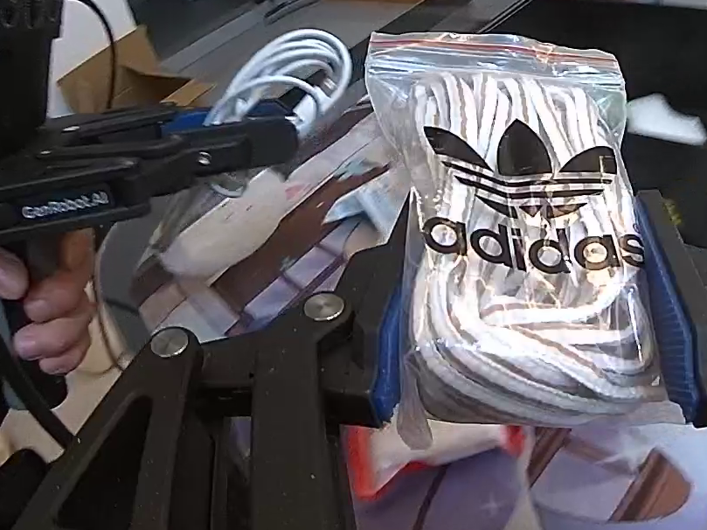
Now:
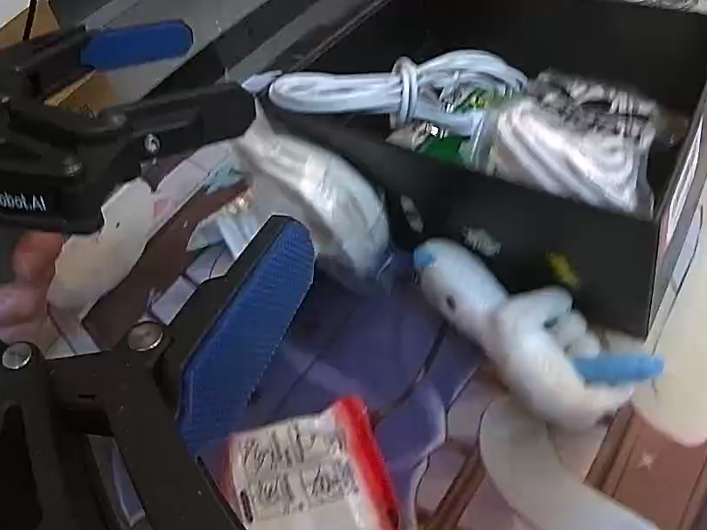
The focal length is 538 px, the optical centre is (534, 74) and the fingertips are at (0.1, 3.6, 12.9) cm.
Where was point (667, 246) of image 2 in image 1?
out of view
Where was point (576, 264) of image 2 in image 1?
[680, 208]
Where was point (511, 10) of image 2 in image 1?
[605, 28]
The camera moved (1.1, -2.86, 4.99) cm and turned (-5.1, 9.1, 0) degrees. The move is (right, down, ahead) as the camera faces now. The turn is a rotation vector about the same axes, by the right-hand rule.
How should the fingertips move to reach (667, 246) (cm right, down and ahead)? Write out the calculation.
Same point in image 1: out of view, so can't triangulate
Depth by eye ≈ 16.5 cm
Right of the camera ≈ 4.3 cm
Down from the camera ≈ 5.6 cm
From the fingertips = (right, down, depth) - fingertips = (4.3, 5.6, 16.5) - (0.1, 3.6, 12.9) = (4.2, 2.0, 3.6) cm
Between the fingers? no
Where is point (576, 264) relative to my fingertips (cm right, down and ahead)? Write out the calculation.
Same point in image 1: (680, 208)
Lens distortion: small
With the camera's turn undone = (680, 208) rotated by (5.1, -9.1, 0) degrees = (590, 155)
Shift in y = 155 - 264 = -109 px
Pixels from centre = 155 - 74 = 81 px
Depth = (focal length · move down - pixels from centre · move ahead) / shift = (538 · (-2.86) - 81 · 4.99) / (-109) = (-1538.68 - 404.19) / (-109) = -1942.87 / (-109) = 17.8 cm
Right of the camera ≈ 1.4 cm
Down from the camera ≈ 6.6 cm
From the fingertips = (right, down, depth) - fingertips = (1.4, 6.6, 17.8) - (0.1, 3.6, 12.9) = (1.3, 3.0, 4.9) cm
Between the fingers? no
